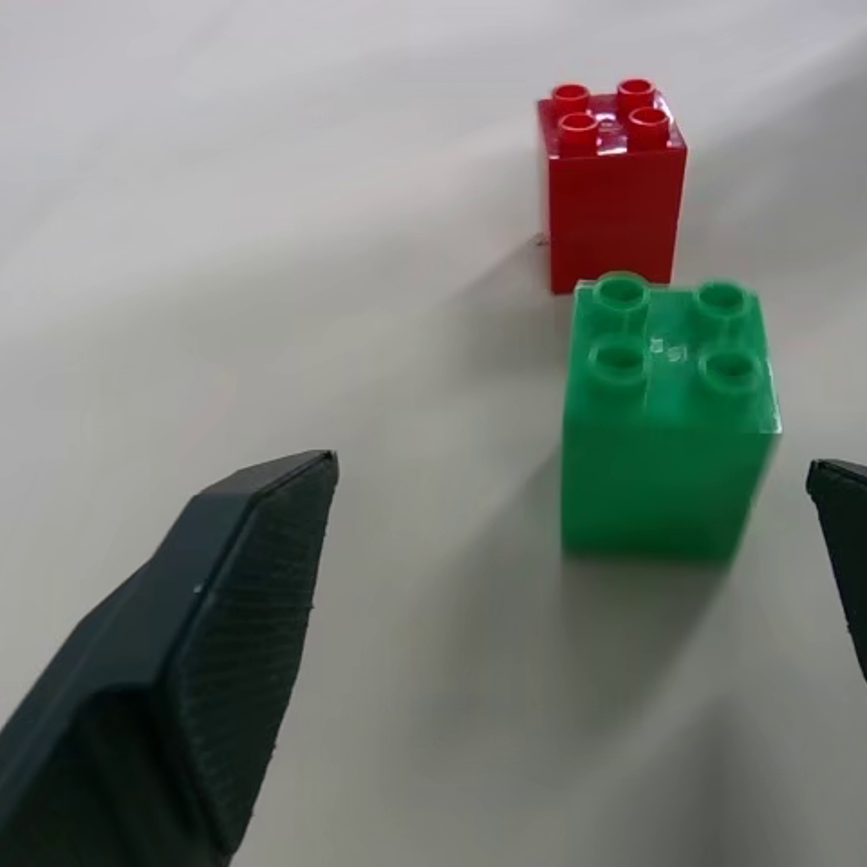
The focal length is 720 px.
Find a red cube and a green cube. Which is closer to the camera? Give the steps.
Red cube: pixel (615, 179), depth ≈ 17.0 cm
Green cube: pixel (665, 410), depth ≈ 10.9 cm
Comparison: 10.9 < 17.0
Closer to the camera: green cube
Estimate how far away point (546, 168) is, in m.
0.171
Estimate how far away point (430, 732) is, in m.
0.108
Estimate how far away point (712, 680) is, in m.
0.111
